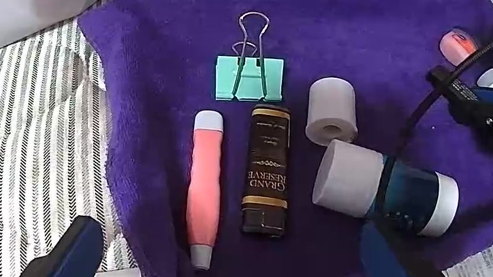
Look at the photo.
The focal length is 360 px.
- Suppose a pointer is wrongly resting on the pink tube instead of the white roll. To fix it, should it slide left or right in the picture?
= right
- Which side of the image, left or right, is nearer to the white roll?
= right
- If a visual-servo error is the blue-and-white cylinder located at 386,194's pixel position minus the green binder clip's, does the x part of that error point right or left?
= right
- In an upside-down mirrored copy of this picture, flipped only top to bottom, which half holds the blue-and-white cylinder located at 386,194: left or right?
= right
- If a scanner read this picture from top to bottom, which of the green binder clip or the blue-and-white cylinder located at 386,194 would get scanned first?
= the green binder clip
